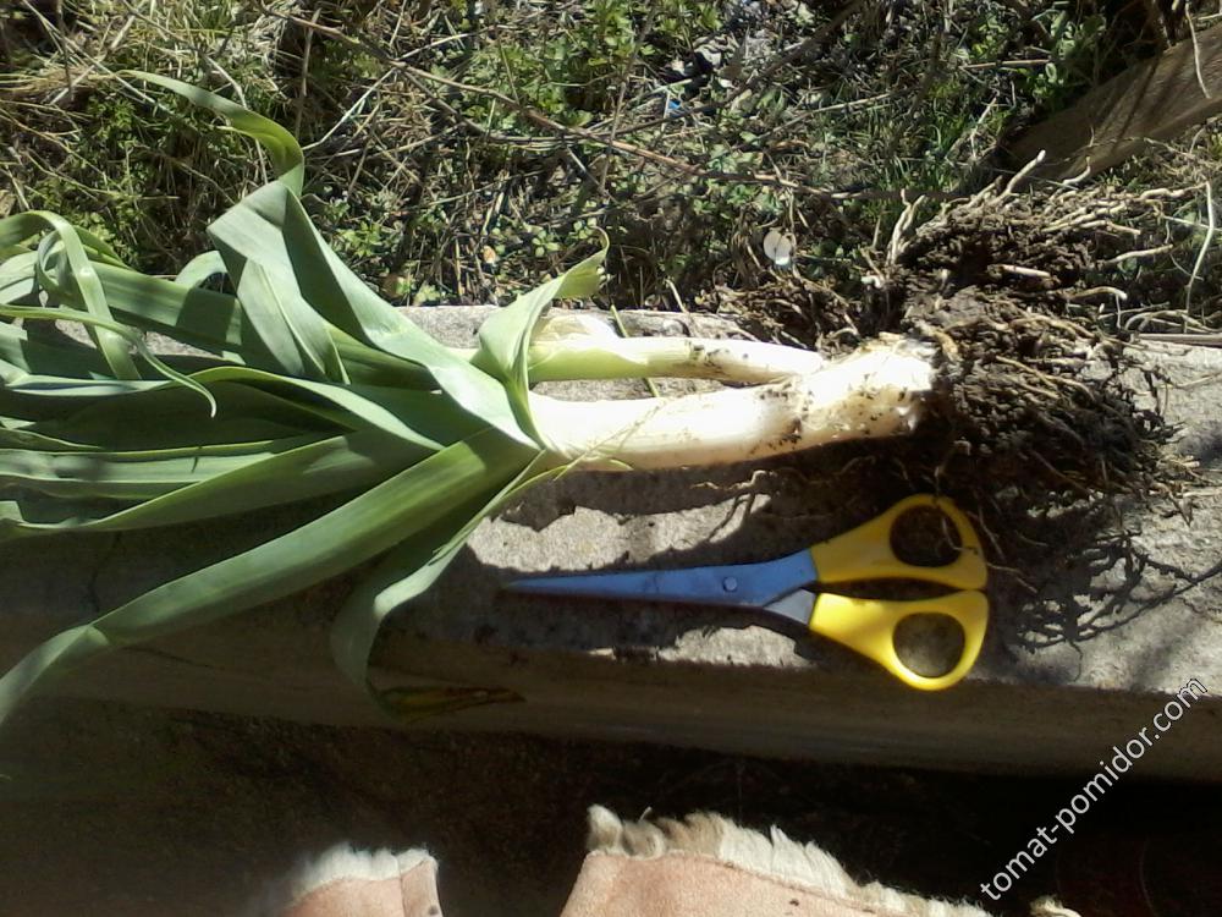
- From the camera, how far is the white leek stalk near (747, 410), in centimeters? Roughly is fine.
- It's roughly 68 cm from the lens.
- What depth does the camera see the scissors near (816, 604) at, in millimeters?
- It's roughly 674 mm from the lens.
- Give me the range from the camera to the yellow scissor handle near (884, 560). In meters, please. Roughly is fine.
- 0.68 m.
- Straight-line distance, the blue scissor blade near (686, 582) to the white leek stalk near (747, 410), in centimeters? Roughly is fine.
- 8 cm
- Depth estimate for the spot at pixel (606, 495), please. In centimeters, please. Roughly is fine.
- About 72 cm.
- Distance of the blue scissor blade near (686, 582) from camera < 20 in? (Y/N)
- N.
